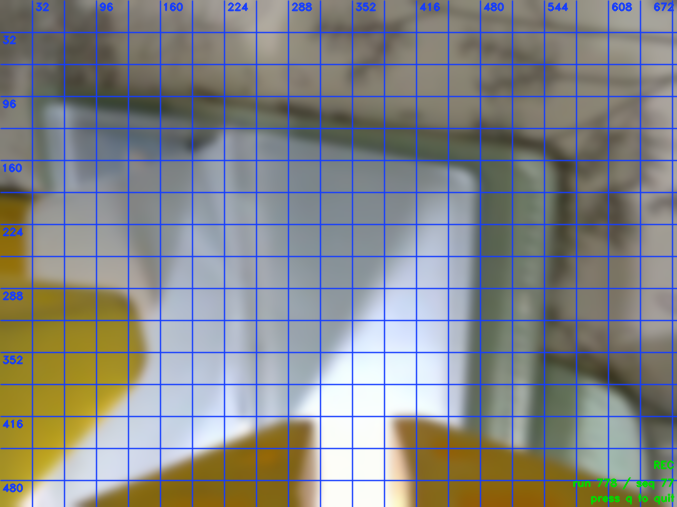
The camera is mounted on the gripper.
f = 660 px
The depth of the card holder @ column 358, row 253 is 0.144 meters.
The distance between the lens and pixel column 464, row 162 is 0.125 meters.
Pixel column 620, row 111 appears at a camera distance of 0.105 meters.
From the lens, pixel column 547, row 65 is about 0.110 meters away.
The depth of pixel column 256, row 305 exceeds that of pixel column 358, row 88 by 0.035 meters.
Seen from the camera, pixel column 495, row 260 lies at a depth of 0.127 meters.
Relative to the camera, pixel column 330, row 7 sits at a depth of 0.131 meters.
